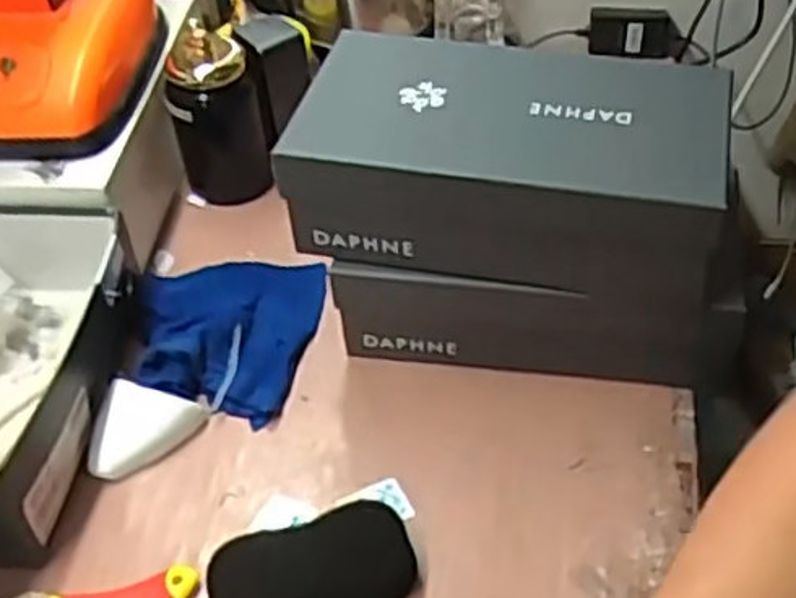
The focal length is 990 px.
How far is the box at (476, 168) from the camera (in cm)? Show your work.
Edges: (274, 148), (730, 191)
True size ≈ 33.4 cm
Size in the image = sqrt((730 - 274)^2 + (191 - 148)^2) = 458 px
Depth = focal length * true size / size in the image = 990 * 33.4 / 458 = 72.2 cm
